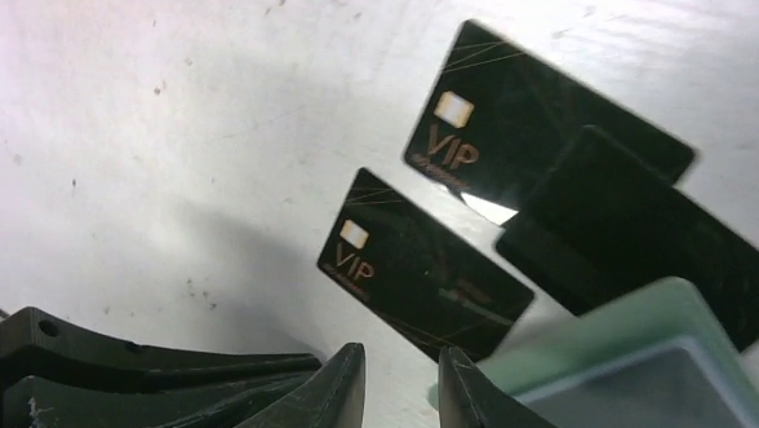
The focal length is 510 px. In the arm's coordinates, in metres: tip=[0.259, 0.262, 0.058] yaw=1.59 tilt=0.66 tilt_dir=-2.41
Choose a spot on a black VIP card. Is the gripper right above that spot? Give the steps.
Black VIP card: at (411, 270)
Spot straight below the gripper: (470, 290)
Gap right in the image ≈ -0.026 m
Gap up in the image ≈ 0.003 m
Image right, in the arm's axes = (cos(yaw), sin(yaw)) = (cos(1.59), sin(1.59)) = (-0.019, 1.000)
Image up, in the arm's axes = (-sin(yaw), cos(yaw)) = (-1.000, -0.019)
Move = gap right × image right + gap up × image up = -0.026 × (-0.019, 1.000) + 0.003 × (-1.000, -0.019) = (-0.003, -0.026) m
Goal = tip + move = (0.259, 0.262) + (-0.003, -0.026) = (0.256, 0.236) m
Distance to move = √((-0.003)² + (-0.026)²) = 0.026 m
Lined up (within 0.02 m)? 0.026 ≥ 0.02, so no
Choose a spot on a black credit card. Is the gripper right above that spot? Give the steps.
Black credit card: at (500, 118)
Spot straight below the gripper: (470, 290)
Gap right in the image ≈ 0.007 m
Gap up in the image ≈ 0.064 m
Image right, in the arm's axes = (cos(yaw), sin(yaw)) = (cos(1.59), sin(1.59)) = (-0.019, 1.000)
Image up, in the arm's axes = (-sin(yaw), cos(yaw)) = (-1.000, -0.019)
Move = gap right × image right + gap up × image up = 0.007 × (-0.019, 1.000) + 0.064 × (-1.000, -0.019) = (-0.064, 0.006) m
Goal = tip + move = (0.259, 0.262) + (-0.064, 0.006) = (0.195, 0.268) m
Distance to move = √((-0.064)² + 0.006²) = 0.064 m
Lined up (within 0.02 m)? 0.064 ≥ 0.02, so no
